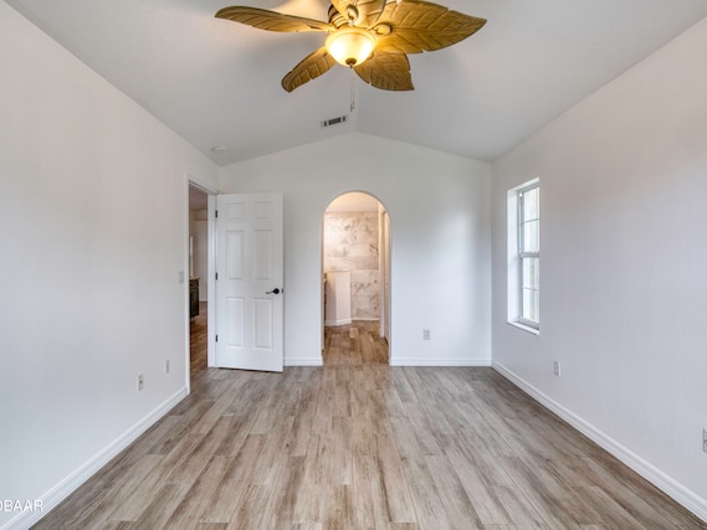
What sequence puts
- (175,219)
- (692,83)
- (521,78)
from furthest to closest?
(175,219) > (521,78) > (692,83)

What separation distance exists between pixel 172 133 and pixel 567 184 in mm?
3243

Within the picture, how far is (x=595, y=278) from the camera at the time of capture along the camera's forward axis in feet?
7.61

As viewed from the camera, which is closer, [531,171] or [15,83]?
[15,83]

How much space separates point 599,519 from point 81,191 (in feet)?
10.3

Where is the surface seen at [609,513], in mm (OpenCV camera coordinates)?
(1234, 1205, 1642)

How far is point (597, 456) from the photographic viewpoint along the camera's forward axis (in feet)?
6.96

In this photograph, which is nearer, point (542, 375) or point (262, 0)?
point (262, 0)

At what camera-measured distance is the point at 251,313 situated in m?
3.63

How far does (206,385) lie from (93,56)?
2.77 meters

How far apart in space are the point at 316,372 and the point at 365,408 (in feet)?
3.33

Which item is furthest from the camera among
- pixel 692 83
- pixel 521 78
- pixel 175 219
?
pixel 175 219

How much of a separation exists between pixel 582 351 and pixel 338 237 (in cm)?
525

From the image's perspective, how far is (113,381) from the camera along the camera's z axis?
79.7 inches

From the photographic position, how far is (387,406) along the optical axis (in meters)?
2.80

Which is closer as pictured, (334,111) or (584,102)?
(584,102)

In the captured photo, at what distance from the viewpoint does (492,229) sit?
3.87 meters

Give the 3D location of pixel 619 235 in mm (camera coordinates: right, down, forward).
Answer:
(1659, -187, 2127)

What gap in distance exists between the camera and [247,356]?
364 cm

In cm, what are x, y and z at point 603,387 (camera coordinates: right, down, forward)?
(164, 81, 224)

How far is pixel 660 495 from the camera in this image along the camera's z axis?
1.78 m

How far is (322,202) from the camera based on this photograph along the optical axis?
3.87 meters

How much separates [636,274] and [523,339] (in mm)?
1381
